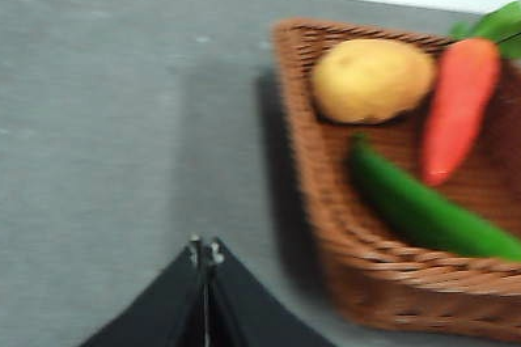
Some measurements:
the orange carrot at (458, 104) width across	37 millimetres.
the pepper at (431, 212)/the basket at (406, 280) closer to camera	The basket.
the orange carrot at (458, 104) distance from the pepper at (431, 212)	128 millimetres.
depth to the orange carrot at (458, 104)	410 millimetres.
